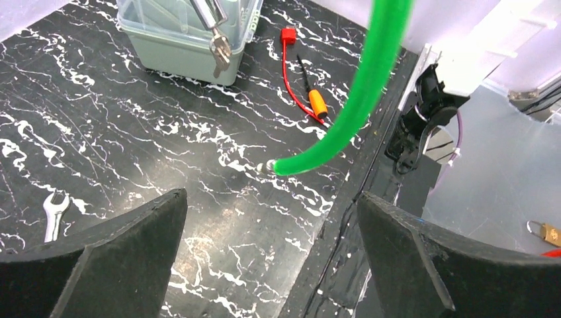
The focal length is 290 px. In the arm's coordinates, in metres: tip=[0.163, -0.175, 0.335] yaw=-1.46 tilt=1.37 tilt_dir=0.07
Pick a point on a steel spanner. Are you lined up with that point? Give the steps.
Steel spanner: at (55, 210)
Going straight down, the gripper lands at: (233, 272)
Gap right in the picture ≈ -0.272 m
Gap up in the picture ≈ 0.080 m
Picture right, in the arm's axes = (cos(yaw), sin(yaw)) = (cos(-1.46), sin(-1.46)) = (0.111, -0.994)
Picture up, in the arm's axes = (-sin(yaw), cos(yaw)) = (0.994, 0.111)
Move = gap right * picture right + gap up * picture up = -0.272 * (0.111, -0.994) + 0.080 * (0.994, 0.111) = (0.049, 0.279) m
New position = tip + move = (0.163, -0.175) + (0.049, 0.279) = (0.212, 0.104) m
Length of the move = sqrt(0.049^2 + 0.279^2) = 0.283 m
Lined up (within 0.02 m)? 0.283 >= 0.02, so no
